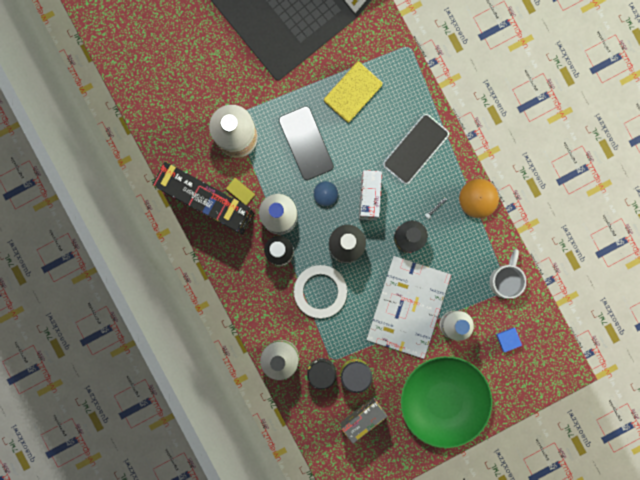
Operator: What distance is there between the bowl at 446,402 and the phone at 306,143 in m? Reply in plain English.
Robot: The distance is about 0.63 meters.
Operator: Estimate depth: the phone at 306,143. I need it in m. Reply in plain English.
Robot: Close to 3.65 meters.
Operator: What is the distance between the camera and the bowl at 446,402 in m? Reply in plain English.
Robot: Roughly 3.64 meters.
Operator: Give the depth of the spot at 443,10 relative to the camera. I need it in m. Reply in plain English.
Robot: I'd estimate 4.58 meters.
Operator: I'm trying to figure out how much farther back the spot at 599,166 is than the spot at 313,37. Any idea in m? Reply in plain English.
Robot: That's about 0.91 meters.
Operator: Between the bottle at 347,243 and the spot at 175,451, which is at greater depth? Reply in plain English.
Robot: That's the spot at 175,451.
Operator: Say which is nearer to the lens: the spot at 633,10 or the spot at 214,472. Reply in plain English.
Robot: The spot at 214,472 is closest.
